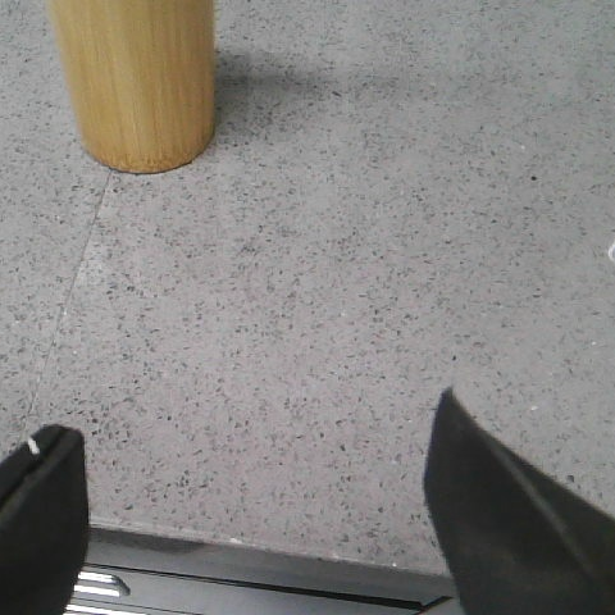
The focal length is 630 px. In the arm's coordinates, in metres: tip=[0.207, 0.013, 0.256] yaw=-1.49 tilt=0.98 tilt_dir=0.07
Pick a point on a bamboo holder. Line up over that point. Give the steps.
Bamboo holder: pixel (137, 57)
Spot straight below the gripper: (257, 607)
Error right in the image ≈ -0.049 m
Error up in the image ≈ 0.217 m
Image right, in the arm's axes = (cos(yaw), sin(yaw)) = (cos(-1.49), sin(-1.49)) = (0.081, -0.997)
Image up, in the arm's axes = (-sin(yaw), cos(yaw)) = (0.997, 0.081)
Move = error right × image right + error up × image up = -0.049 × (0.081, -0.997) + 0.217 × (0.997, 0.081) = (0.212, 0.066) m
Target = tip + move = (0.207, 0.013) + (0.212, 0.066) = (0.419, 0.079) m
Length of the move = √(0.212² + 0.066²) = 0.222 m
Already lined up (within 0.02 m)? 0.222 ≥ 0.02, so no
